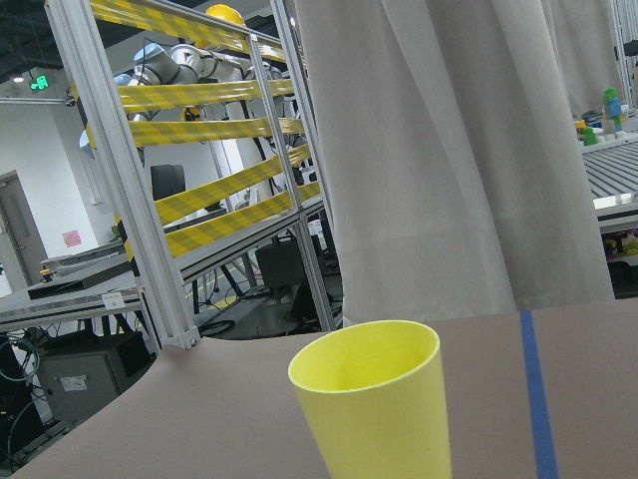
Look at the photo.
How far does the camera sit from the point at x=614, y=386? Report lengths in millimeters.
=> 296mm.
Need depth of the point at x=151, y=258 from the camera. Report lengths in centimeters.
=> 54.3cm.
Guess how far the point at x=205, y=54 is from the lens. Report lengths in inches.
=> 81.7in.
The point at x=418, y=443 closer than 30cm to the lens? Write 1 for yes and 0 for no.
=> 1
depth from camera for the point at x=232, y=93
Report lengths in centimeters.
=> 204.8cm.
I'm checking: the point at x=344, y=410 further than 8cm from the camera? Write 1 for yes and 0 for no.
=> 1
